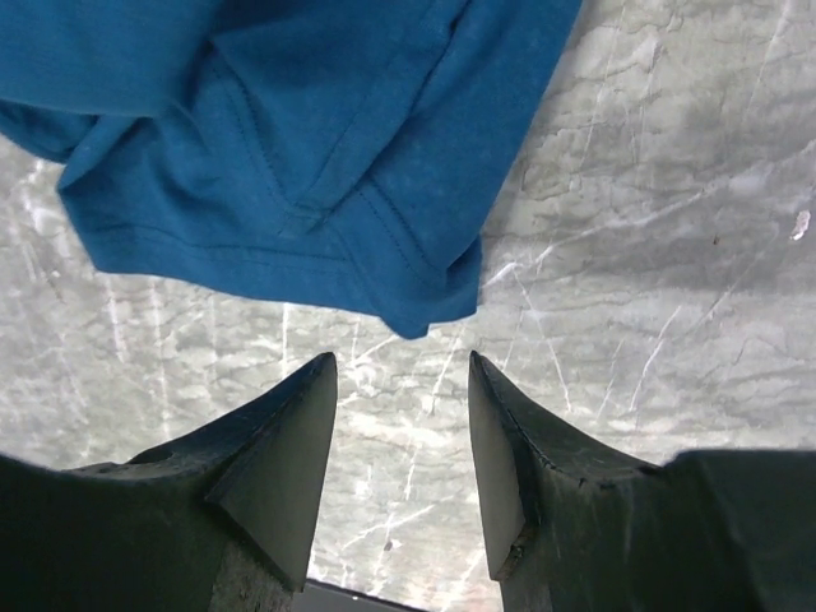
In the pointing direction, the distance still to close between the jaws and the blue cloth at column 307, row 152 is 2.0in.
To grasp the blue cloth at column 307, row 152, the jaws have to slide left.
